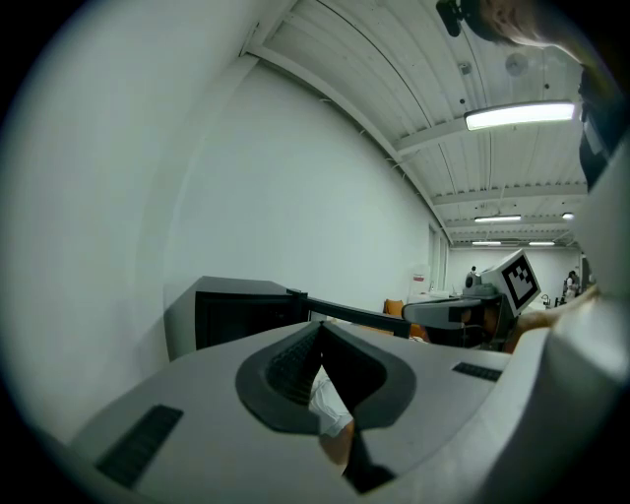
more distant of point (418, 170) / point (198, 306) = Point (418, 170)
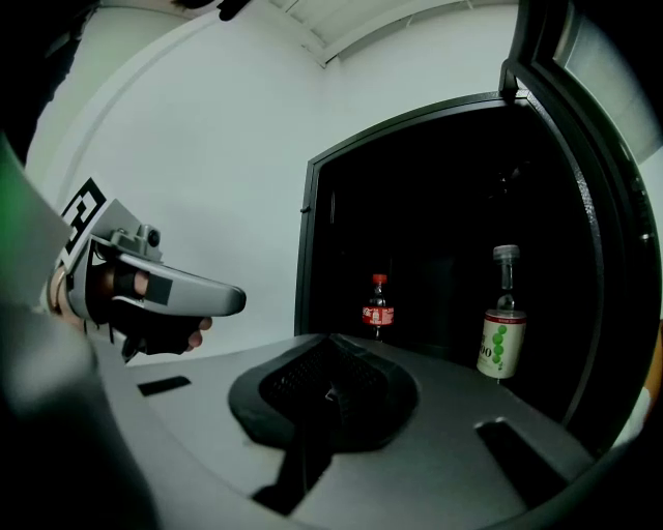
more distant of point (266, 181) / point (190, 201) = Point (266, 181)
